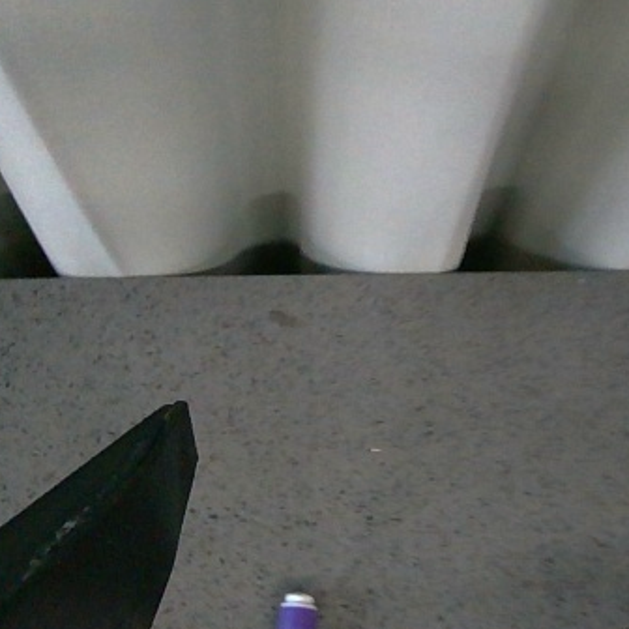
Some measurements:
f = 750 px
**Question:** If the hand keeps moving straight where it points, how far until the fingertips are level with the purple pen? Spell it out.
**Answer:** Thirteen centimetres

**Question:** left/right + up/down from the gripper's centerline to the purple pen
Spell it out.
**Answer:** Left by six centimetres, down by twenty-two centimetres

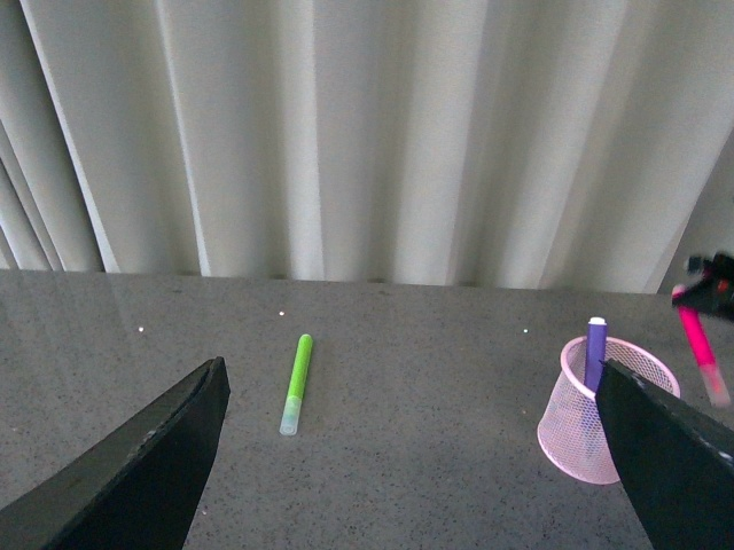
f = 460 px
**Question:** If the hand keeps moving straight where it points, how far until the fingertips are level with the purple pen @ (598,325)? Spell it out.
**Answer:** Twenty-five centimetres

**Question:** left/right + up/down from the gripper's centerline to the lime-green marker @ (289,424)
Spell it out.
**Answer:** Left by eight centimetres, down by twenty-six centimetres

